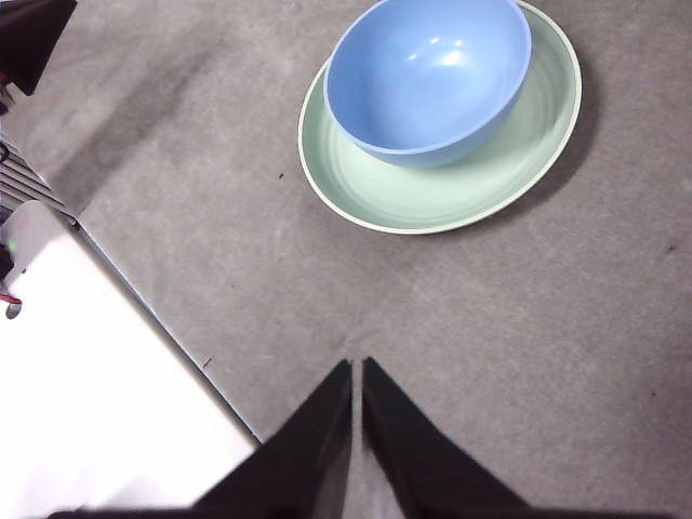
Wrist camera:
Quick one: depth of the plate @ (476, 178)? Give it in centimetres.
33.2
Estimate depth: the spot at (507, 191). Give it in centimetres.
31.7
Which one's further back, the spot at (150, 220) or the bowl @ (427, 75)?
spot at (150, 220)
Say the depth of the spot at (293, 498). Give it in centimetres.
6.8
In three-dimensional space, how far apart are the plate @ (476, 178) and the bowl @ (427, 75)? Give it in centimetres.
9.8
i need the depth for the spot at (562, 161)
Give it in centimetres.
32.2
